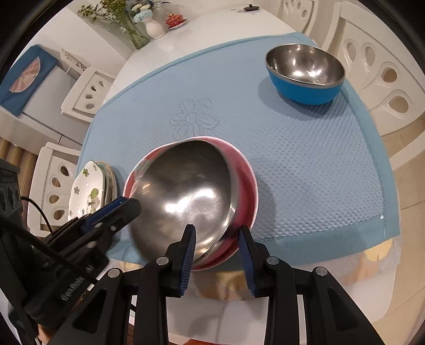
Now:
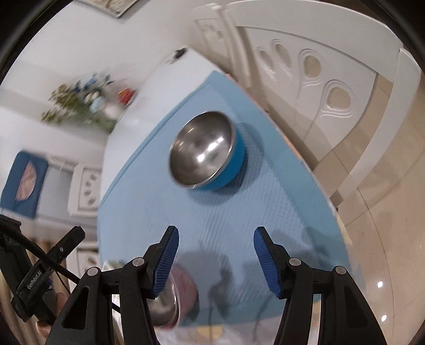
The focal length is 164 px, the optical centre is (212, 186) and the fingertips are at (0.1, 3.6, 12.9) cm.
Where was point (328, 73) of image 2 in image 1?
[400, 85]
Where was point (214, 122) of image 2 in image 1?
[321, 57]
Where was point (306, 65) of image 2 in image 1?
[385, 72]
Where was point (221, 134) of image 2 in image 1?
[321, 69]
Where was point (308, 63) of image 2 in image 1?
[387, 71]
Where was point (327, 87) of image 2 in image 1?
[394, 93]
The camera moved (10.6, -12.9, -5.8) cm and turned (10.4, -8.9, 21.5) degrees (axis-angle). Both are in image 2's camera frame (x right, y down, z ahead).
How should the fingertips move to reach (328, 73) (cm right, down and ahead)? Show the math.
Same point in image 1: (400, 85)
Lens distortion: too large to triangulate
Depth by eye ≈ 13.7 cm
Right of the camera ≈ 15.6 cm
Down from the camera ≈ -15.3 cm
Offset = (right, down, depth) - fingertips = (15.6, -15.3, 13.7) - (0.1, 3.6, 12.9) = (15.5, -18.9, 0.8) cm
Between the fingers? no
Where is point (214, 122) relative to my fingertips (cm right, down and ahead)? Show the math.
Same point in image 1: (321, 57)
Lens distortion: too large to triangulate
Depth by eye ≈ 22.1 cm
Right of the camera ≈ 0.3 cm
Down from the camera ≈ -9.1 cm
Offset = (right, down, depth) - fingertips = (0.3, -9.1, 22.1) - (0.1, 3.6, 12.9) = (0.2, -12.7, 9.2) cm
Between the fingers? no
